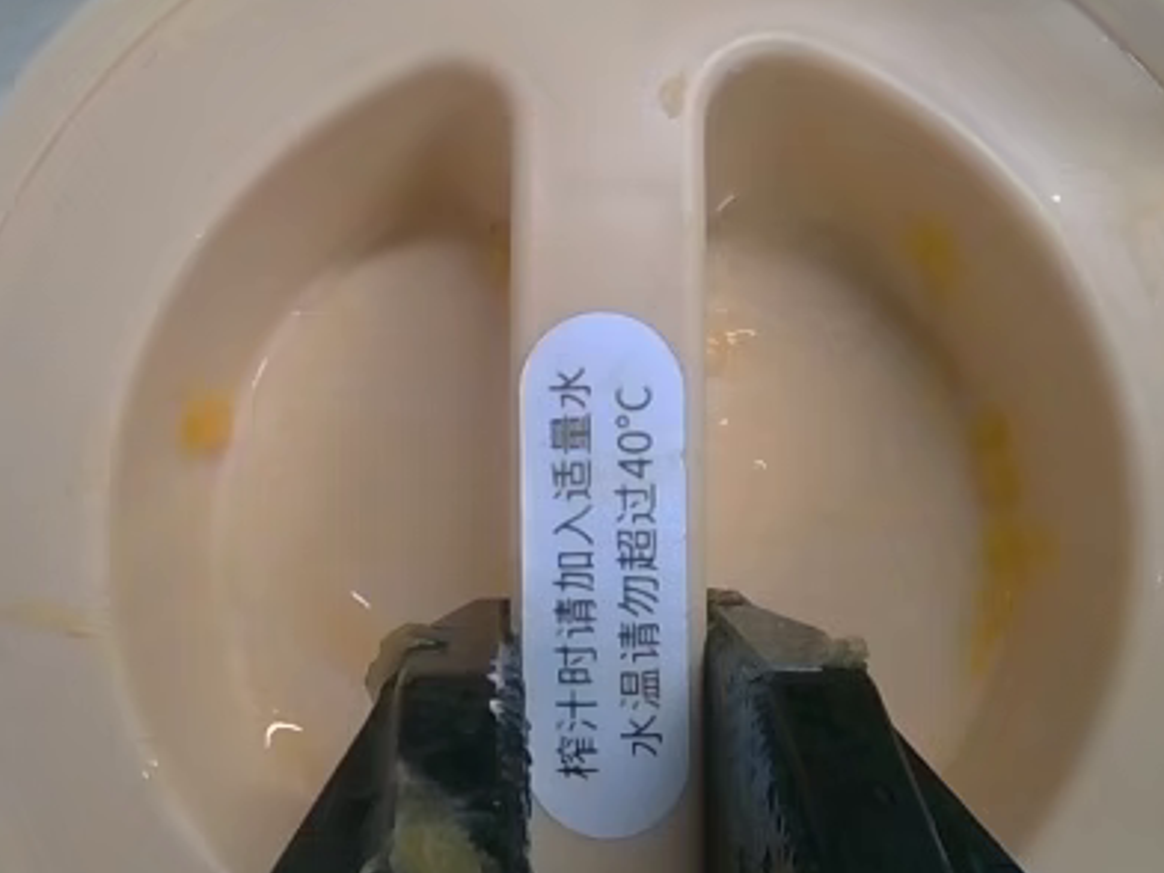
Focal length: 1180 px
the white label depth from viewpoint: 9.6 cm
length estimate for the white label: 4.2 cm
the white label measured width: 1.3 cm
